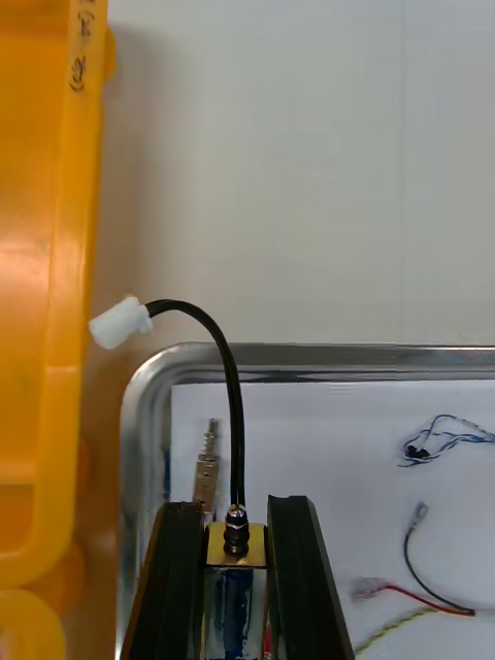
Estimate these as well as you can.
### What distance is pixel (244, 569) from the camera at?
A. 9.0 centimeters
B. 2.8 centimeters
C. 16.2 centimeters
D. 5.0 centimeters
A

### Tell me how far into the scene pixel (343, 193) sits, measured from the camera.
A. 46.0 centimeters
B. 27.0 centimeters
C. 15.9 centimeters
B

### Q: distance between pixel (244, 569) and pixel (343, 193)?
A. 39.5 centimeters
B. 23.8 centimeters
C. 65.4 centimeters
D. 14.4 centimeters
B

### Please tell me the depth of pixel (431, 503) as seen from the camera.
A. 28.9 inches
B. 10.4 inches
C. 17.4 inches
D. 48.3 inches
B

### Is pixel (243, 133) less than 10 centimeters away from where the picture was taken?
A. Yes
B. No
B

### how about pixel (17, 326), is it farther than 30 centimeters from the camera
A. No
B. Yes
A

